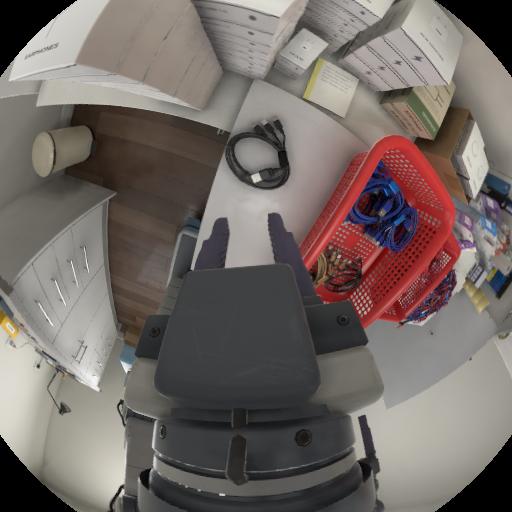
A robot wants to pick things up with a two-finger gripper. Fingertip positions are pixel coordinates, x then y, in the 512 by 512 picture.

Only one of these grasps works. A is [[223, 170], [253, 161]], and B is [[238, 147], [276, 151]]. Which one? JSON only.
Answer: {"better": "A", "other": "too_narrow"}

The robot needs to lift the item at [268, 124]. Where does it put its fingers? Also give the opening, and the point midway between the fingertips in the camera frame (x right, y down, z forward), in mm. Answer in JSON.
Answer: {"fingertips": [[235, 185], [261, 158]], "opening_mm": 57, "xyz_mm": [-12, -124, 260]}

